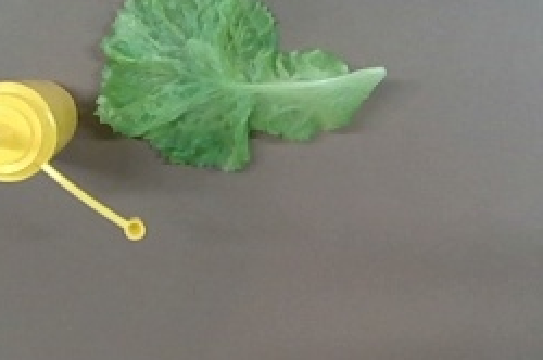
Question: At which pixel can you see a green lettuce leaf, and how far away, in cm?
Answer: <216, 74>, 52 centimetres

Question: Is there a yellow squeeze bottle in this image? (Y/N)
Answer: Y

